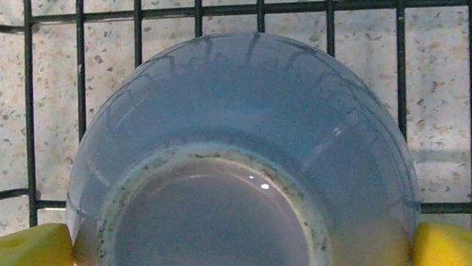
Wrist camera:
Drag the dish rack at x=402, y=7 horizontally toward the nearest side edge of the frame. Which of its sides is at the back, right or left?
left
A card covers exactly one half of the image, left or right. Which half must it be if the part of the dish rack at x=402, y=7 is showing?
left
